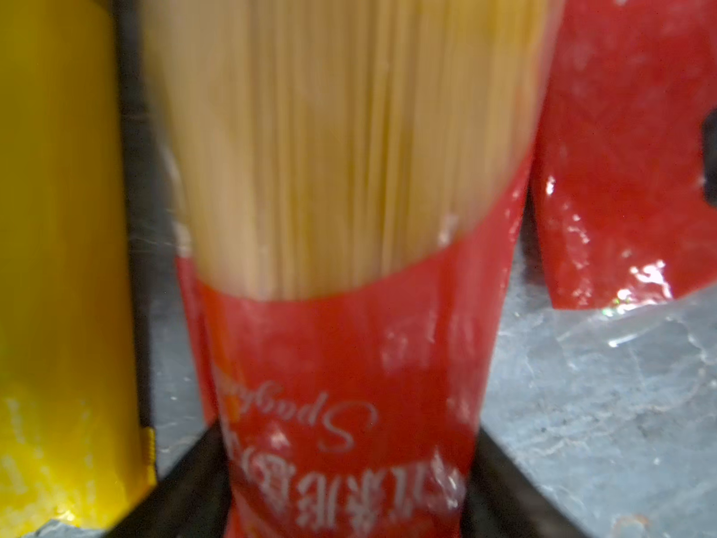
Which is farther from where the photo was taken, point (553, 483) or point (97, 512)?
point (553, 483)

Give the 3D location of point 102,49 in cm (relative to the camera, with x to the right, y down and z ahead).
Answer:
(-5.5, -4.4, 6.0)

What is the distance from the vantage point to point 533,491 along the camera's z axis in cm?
6.6

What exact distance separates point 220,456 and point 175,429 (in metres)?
0.03

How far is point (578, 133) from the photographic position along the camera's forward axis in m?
0.07

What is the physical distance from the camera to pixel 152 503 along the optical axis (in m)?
0.06

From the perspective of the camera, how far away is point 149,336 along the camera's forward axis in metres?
0.08

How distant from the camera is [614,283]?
0.268 ft

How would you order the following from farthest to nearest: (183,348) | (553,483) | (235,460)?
(553,483)
(183,348)
(235,460)

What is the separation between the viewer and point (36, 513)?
69 millimetres

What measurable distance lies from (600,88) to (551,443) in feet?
0.32

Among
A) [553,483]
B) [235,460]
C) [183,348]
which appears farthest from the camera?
[553,483]

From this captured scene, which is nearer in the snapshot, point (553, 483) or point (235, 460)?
point (235, 460)

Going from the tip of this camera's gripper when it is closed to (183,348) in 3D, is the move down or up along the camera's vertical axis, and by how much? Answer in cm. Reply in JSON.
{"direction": "up", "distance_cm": 2.6}

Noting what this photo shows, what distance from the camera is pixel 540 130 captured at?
0.237 ft

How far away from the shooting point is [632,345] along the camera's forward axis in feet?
0.32

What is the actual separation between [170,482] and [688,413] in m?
0.15

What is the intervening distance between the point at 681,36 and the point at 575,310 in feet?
0.20

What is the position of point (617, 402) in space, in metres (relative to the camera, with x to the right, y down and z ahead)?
(0.082, 0.040, 0.101)

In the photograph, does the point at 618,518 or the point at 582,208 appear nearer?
the point at 582,208

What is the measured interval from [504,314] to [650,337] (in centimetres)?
4.7

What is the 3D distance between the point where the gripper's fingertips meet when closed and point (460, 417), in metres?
0.04

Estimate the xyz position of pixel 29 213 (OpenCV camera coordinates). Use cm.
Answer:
(-6.6, -1.0, 5.7)

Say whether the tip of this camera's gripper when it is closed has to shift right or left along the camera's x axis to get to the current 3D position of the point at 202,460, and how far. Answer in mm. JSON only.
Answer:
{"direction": "left", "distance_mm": 32}

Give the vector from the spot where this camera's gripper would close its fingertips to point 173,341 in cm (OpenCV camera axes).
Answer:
(-4.8, -2.8, -1.3)

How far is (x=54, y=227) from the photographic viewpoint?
0.06 m

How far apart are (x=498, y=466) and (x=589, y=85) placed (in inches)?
3.27
